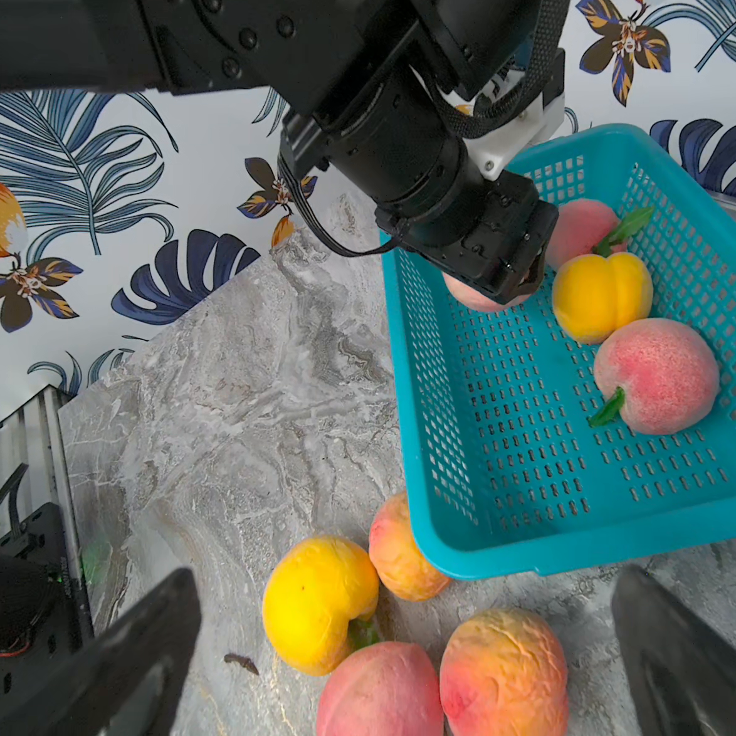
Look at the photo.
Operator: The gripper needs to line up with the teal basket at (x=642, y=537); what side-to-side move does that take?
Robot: right: 11.4 centimeters
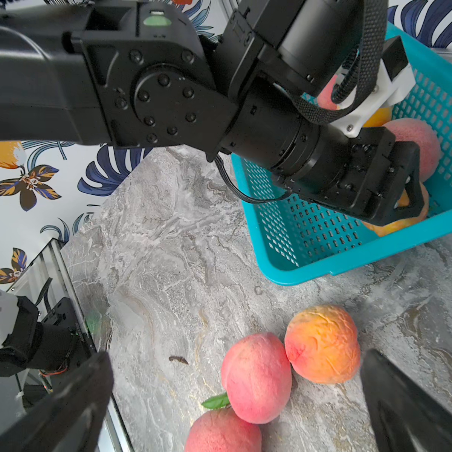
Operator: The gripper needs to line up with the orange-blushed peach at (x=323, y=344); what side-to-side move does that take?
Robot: right: 7.7 centimeters
